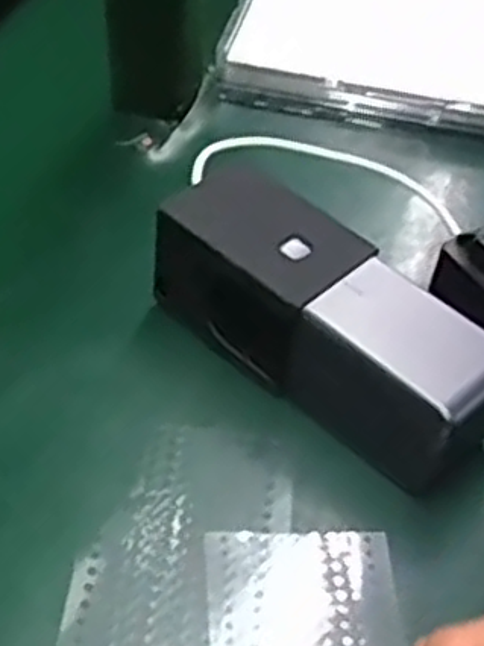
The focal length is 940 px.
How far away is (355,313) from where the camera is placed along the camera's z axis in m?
0.378

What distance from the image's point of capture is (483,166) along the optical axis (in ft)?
1.831

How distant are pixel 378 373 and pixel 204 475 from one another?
0.081 metres

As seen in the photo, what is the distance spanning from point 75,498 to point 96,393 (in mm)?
56

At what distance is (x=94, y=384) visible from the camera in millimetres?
418

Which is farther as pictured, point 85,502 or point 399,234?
point 399,234

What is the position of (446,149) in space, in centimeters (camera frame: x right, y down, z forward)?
(11.6, -9.9, 55.9)

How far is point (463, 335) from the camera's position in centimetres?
37.6

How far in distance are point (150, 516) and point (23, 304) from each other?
148 mm

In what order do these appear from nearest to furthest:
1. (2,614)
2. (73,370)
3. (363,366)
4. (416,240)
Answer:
(2,614), (363,366), (73,370), (416,240)

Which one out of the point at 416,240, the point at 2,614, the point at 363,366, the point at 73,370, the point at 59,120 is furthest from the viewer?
the point at 59,120

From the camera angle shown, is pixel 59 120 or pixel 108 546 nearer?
pixel 108 546

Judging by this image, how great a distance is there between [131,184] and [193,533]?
0.218m

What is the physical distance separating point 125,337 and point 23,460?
79 millimetres

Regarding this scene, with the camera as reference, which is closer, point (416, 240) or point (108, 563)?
point (108, 563)

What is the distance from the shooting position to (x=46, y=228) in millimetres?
492

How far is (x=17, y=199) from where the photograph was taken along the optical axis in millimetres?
505

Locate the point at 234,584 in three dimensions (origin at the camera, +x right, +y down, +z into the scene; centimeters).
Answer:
(-0.3, 9.9, 35.0)

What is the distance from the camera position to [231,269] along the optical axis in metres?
0.390

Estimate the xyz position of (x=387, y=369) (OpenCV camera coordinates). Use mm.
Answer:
(55, 18, 362)

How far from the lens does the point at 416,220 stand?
471 mm

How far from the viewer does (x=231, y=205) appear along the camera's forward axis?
425 millimetres
